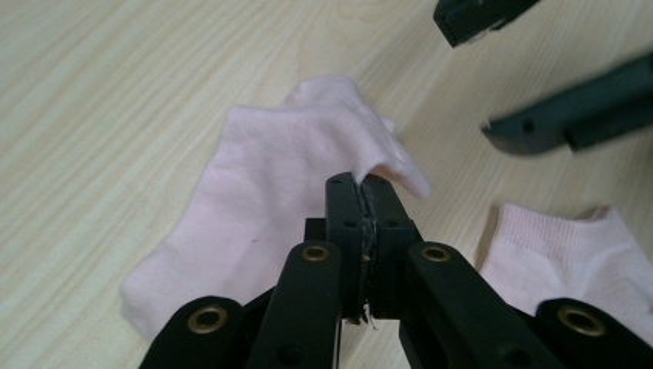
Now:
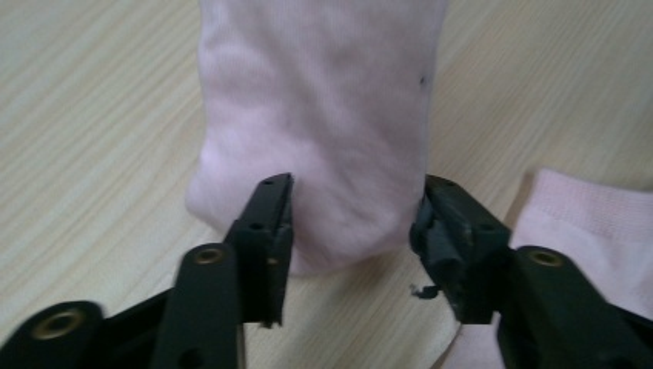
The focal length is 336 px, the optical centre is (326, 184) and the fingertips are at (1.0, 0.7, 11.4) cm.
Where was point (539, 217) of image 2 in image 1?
[507, 246]
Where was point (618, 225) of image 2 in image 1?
[566, 249]
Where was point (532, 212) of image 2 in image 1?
[500, 242]
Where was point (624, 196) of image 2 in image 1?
[570, 225]
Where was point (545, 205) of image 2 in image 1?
[511, 235]
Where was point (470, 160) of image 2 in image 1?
[445, 196]
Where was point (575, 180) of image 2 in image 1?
[532, 213]
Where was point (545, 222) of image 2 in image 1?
[512, 249]
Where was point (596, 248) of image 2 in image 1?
[551, 269]
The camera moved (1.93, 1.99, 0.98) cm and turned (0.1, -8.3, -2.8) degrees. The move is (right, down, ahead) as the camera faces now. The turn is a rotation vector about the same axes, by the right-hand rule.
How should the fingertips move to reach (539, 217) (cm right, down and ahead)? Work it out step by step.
In image 1: (507, 246)
Lens distortion: small
Without the rotation = (507, 246) rotated by (-0.1, 8.3, 2.8) degrees = (572, 263)
Shift in y = 263 − 217 = 46 px
Pixels from centre = 263 − 184 = 79 px
Depth = (focal length × move down − pixels from centre × move ahead) / shift = (336 × 1.99 − 79 × 0.98) / 46 = (668.64 − 77.42) / 46 = 591.22 / 46 = 12.9 cm
Right of the camera = (x − centre x) × depth / focal length = (539 − 326) × 12.9 / 336 = 8.2 cm
Down from the camera = (y − centre y) × depth / focal length = (217 − 184) × 12.9 / 336 = 1.3 cm
Offset = (right, down, depth) − fingertips = (8.2, 1.3, 12.9) − (1.0, 0.7, 11.4) = (7.2, 0.6, 1.5) cm
Between the fingers? no
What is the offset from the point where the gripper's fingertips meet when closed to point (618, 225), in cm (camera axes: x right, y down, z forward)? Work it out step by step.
In image 1: (566, 249)
Lens distortion: small
Without the rotation = (566, 249) rotated by (-0.1, 8.3, 2.8) degrees = (645, 272)
Shift in y = 272 − 225 = 47 px
Pixels from centre = 272 − 184 = 88 px
Depth = (focal length × move down − pixels from centre × move ahead) / shift = (336 × 1.99 − 88 × 0.98) / 47 = (668.64 − 86.24) / 47 = 582.4 / 47 = 12.4 cm
Right of the camera = (x − centre x) × depth / focal length = (618 − 326) × 12.4 / 336 = 10.8 cm
Down from the camera = (y − centre y) × depth / focal length = (225 − 184) × 12.4 / 336 = 1.5 cm
Offset = (right, down, depth) − fingertips = (10.8, 1.5, 12.4) − (1.0, 0.7, 11.4) = (9.8, 0.8, 1.0) cm
Between the fingers? no
